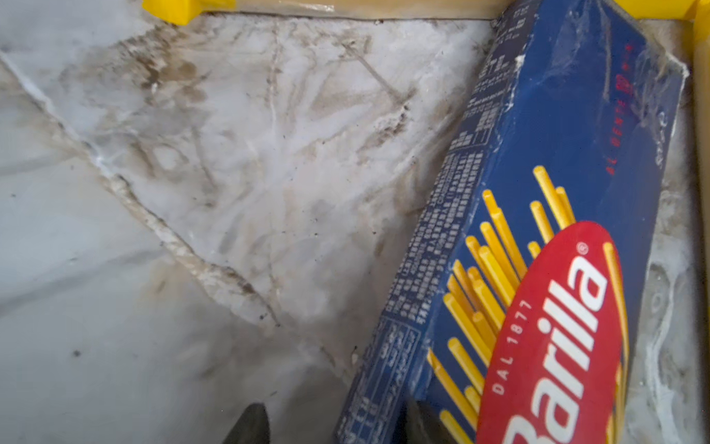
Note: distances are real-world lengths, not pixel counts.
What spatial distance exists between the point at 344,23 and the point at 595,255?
0.121m

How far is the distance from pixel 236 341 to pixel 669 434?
6.98 inches

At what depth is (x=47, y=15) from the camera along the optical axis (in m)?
0.113

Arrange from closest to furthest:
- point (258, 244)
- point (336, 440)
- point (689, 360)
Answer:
1. point (336, 440)
2. point (258, 244)
3. point (689, 360)

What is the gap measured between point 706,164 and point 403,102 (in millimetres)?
155

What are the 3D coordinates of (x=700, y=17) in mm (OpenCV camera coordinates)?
(182, -101, 195)

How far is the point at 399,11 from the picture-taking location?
0.145 metres

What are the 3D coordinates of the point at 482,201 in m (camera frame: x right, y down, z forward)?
(0.036, -0.005, 0.102)

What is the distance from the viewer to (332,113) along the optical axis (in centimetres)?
13.5

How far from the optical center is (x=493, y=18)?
164 millimetres

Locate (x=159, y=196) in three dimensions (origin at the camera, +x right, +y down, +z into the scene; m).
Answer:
(-0.064, -0.007, 0.111)

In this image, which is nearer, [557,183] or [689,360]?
[557,183]

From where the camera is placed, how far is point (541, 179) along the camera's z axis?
0.109m

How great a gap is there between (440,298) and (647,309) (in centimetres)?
12.5

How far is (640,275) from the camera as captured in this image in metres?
0.114

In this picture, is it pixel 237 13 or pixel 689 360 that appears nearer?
pixel 237 13

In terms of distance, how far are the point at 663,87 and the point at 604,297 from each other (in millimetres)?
88

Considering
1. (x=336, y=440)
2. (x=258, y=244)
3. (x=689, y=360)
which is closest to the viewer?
(x=336, y=440)

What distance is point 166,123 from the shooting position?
0.116m

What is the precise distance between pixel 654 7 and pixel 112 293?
0.271 meters

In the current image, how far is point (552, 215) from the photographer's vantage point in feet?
0.353

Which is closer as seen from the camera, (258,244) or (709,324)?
(258,244)

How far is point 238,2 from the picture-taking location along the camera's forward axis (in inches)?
4.72
